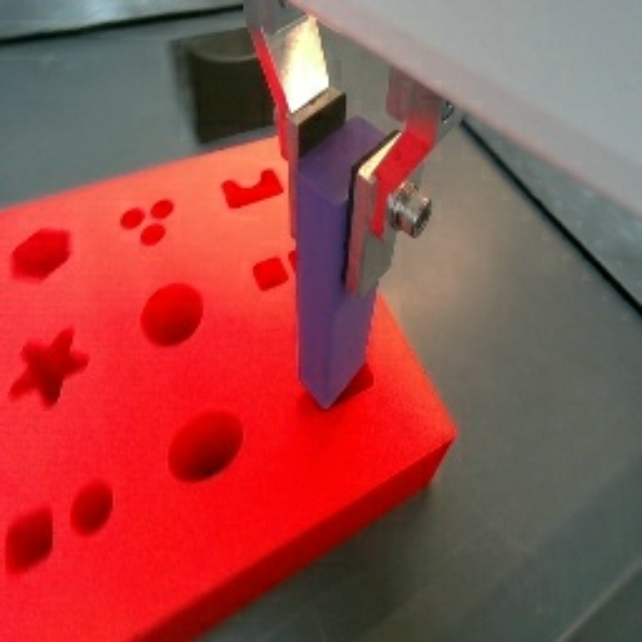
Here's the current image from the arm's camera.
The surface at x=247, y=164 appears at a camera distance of 30 centimetres.
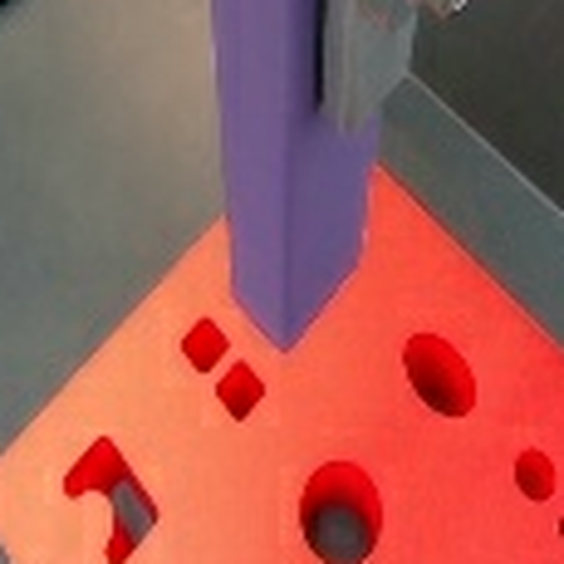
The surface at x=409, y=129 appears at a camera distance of 48 centimetres.
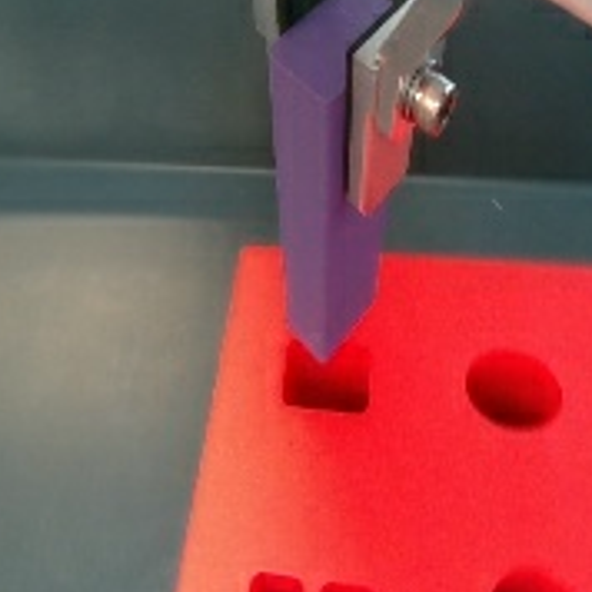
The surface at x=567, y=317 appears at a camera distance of 22 centimetres.
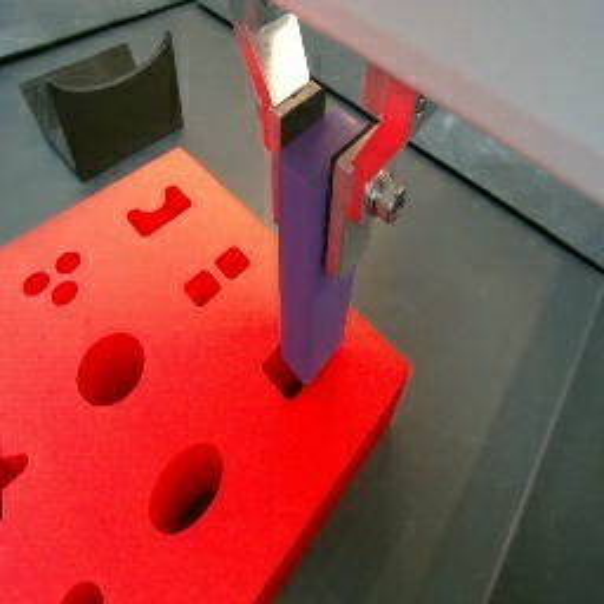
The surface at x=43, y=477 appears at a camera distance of 17 centimetres.
